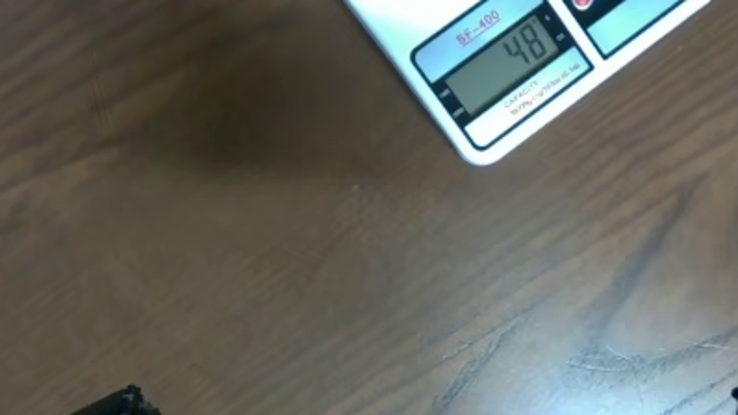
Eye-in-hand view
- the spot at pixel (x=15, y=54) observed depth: 31.0 cm
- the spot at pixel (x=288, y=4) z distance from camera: 30.0 cm
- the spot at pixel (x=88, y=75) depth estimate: 30.6 cm
